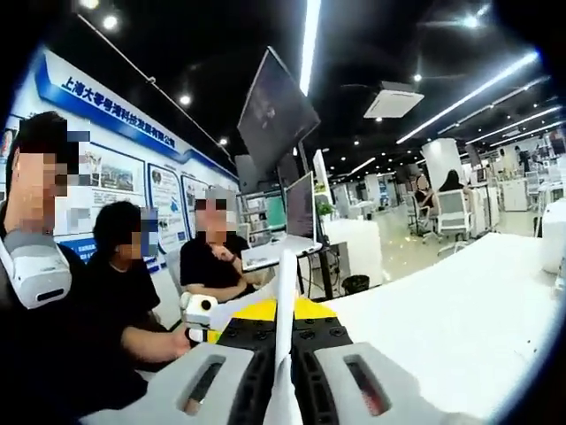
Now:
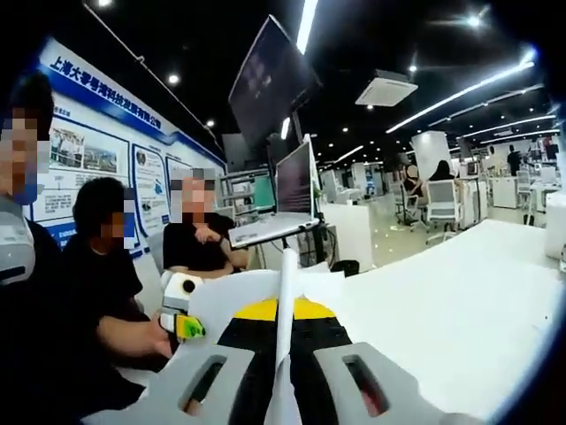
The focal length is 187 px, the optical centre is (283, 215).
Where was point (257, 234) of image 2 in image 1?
[266, 258]
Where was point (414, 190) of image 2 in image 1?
[425, 201]
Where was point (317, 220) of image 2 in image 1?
[319, 245]
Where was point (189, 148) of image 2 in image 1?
[204, 165]
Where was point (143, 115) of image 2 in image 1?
[157, 134]
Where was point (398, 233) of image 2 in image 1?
[411, 244]
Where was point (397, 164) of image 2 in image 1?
[408, 175]
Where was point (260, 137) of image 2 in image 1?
[268, 165]
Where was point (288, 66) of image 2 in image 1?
[289, 102]
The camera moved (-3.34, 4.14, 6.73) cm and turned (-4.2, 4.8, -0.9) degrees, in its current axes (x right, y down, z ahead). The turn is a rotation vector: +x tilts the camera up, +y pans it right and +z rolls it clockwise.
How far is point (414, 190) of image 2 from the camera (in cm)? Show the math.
In image 1: (425, 201)
Lens distortion: too large to triangulate
Depth ≈ 278.0 cm
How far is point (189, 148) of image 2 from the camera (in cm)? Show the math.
In image 1: (204, 165)
Lens distortion: too large to triangulate
Depth ≈ 304.4 cm
